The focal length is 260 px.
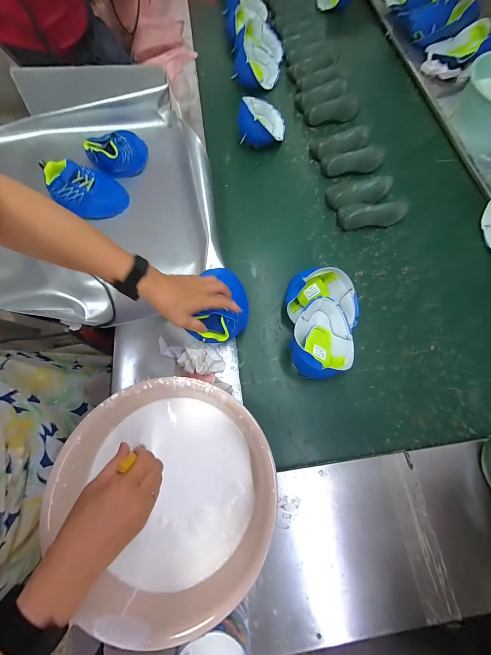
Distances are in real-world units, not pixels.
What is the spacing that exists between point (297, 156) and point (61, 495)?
39.04 inches

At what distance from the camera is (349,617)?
1.350 ft

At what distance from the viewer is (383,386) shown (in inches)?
22.23

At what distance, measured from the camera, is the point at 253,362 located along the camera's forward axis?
1.899 ft

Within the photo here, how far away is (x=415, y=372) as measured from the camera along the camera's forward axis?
0.580m

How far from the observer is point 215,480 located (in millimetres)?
425

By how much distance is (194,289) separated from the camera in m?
0.459

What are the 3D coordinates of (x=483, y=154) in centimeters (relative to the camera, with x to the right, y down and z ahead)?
(74.5, -54.2, 81.6)

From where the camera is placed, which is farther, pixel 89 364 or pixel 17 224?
pixel 89 364

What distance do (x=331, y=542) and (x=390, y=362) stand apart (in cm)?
36.8

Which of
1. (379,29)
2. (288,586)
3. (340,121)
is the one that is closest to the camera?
(288,586)

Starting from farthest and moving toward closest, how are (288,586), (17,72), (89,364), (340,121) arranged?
(340,121) > (17,72) > (89,364) > (288,586)

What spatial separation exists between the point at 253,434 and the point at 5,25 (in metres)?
1.091

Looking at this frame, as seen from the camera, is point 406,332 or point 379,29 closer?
point 406,332

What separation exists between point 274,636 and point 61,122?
1228mm

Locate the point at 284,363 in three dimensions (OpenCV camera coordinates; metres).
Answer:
(0.088, 0.081, 0.580)

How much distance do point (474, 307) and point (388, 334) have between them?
246 millimetres

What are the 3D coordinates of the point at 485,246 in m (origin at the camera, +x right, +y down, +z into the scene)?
(0.657, -0.222, 0.715)

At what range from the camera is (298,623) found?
0.407 metres

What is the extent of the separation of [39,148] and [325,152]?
0.835 metres

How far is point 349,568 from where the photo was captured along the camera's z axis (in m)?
0.433

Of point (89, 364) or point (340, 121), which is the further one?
point (340, 121)

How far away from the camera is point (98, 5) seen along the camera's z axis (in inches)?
39.38
